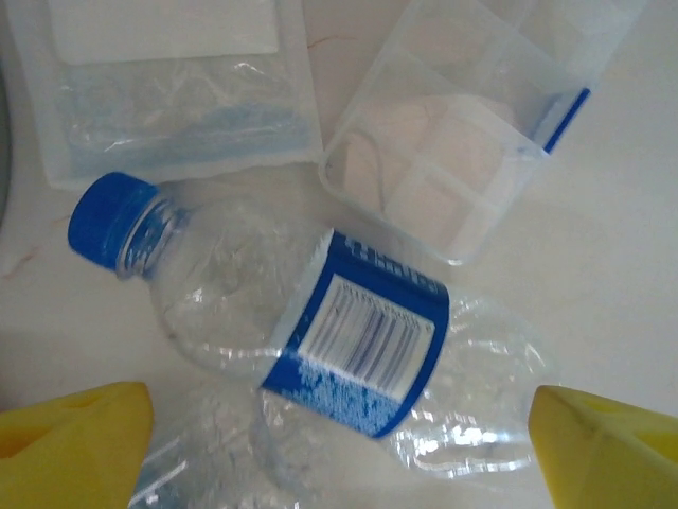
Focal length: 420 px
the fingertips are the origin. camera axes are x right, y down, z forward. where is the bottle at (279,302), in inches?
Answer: (-0.7, -0.8, 0.8)
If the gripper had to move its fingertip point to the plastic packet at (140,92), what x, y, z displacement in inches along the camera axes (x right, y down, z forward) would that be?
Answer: (-2.7, -3.5, 1.9)
